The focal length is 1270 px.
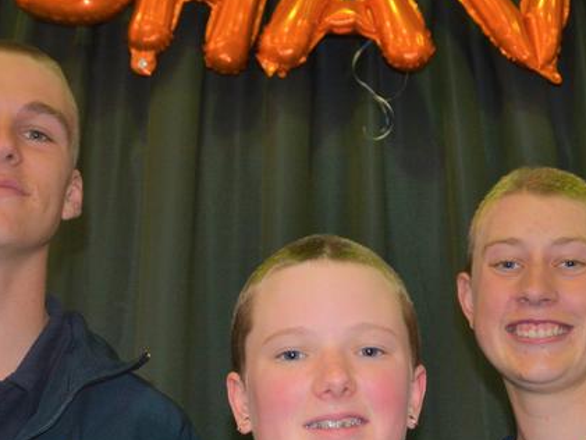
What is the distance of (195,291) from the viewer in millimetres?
2688

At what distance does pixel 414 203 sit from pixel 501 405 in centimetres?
47

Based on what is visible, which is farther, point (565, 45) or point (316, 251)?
point (565, 45)

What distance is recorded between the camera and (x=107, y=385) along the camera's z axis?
6.23ft

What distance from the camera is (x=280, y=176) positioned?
275cm

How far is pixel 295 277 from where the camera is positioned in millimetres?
1573

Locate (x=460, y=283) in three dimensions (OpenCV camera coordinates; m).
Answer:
(0.27, 0.10, 2.06)

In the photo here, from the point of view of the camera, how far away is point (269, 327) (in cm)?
155

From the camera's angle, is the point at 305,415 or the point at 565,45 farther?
the point at 565,45

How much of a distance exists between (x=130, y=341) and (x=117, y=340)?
1.2 inches

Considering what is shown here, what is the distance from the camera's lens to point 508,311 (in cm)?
187

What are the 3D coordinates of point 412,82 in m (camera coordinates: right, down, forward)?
(0.27, -0.31, 2.87)

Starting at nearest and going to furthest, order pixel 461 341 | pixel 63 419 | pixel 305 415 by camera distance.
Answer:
1. pixel 305 415
2. pixel 63 419
3. pixel 461 341

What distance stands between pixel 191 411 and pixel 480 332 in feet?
2.78

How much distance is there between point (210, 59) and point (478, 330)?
1.03 metres

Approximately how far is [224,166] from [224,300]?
320 millimetres

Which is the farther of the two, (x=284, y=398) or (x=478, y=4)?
(x=478, y=4)

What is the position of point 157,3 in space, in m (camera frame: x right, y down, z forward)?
(-0.29, -0.46, 2.71)

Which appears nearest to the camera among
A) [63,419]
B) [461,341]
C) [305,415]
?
[305,415]

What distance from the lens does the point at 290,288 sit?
1561 mm

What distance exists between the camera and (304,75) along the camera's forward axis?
9.42 feet

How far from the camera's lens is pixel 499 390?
2596 millimetres

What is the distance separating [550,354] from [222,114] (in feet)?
4.04
